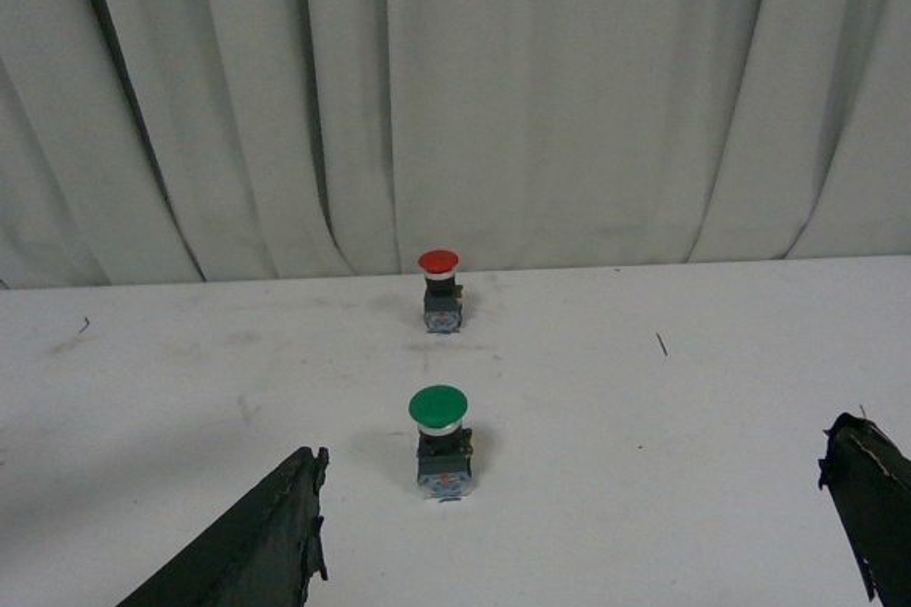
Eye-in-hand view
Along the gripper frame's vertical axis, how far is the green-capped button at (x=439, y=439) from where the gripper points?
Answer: Shift 0.201 metres down.
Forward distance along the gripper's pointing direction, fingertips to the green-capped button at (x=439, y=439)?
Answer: The green-capped button at (x=439, y=439): 0.227 metres.
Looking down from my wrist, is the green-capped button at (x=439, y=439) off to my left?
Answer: Yes
